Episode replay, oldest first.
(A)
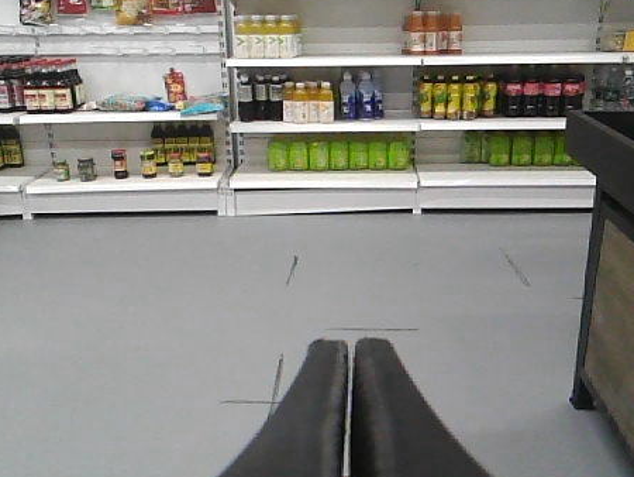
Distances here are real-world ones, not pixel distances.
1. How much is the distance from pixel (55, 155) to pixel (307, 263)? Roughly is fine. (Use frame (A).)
Approx. 1.7 m
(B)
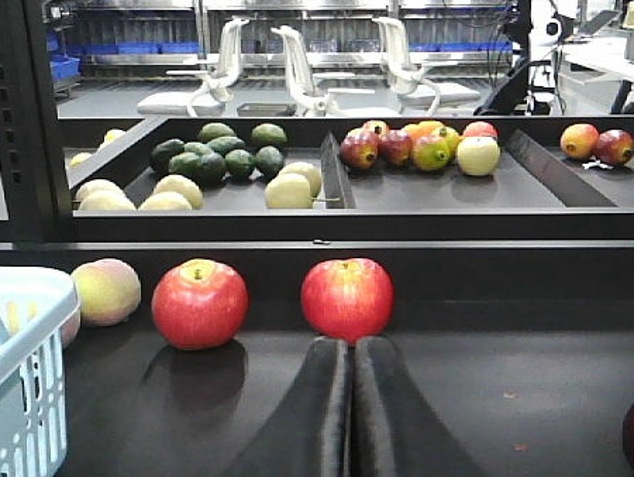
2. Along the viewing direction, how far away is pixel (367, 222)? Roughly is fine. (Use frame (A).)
Approx. 3.2 m
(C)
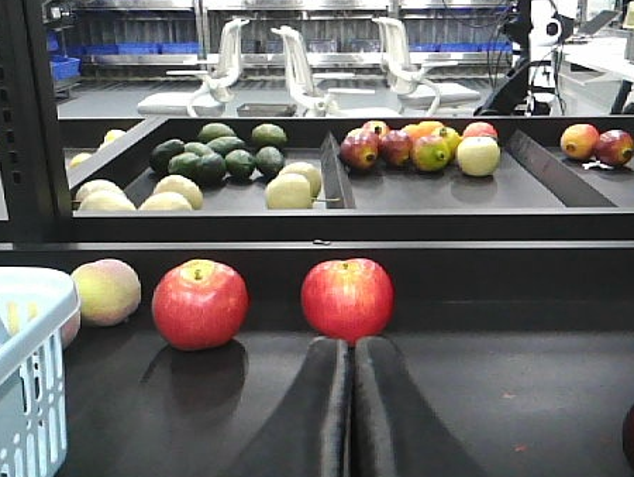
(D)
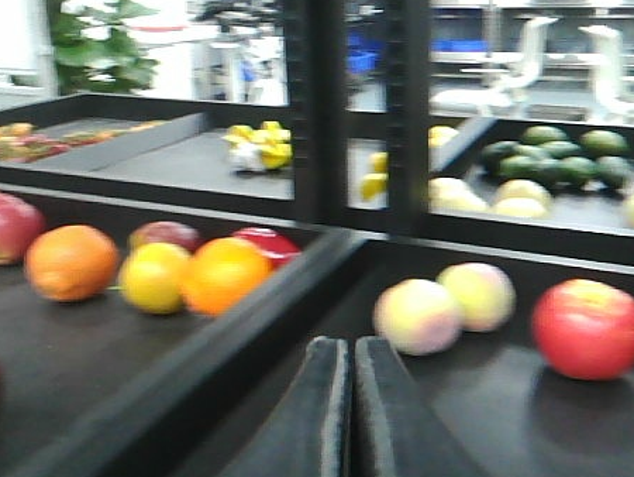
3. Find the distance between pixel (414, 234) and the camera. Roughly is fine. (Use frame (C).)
Approx. 0.9 m
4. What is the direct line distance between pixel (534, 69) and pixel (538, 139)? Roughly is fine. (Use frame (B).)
Approx. 0.8 m
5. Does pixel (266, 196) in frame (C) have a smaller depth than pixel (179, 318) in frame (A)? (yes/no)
Yes
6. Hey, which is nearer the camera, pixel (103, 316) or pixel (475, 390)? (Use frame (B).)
Pixel (475, 390)
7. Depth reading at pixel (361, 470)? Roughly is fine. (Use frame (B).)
Approx. 0.1 m
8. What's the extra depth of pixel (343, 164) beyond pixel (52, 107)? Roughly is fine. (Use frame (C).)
Approx. 0.5 m
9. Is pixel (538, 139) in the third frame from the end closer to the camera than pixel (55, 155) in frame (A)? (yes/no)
Yes
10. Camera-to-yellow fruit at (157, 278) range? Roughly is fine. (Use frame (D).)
Approx. 0.8 m
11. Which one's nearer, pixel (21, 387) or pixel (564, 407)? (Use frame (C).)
Pixel (21, 387)
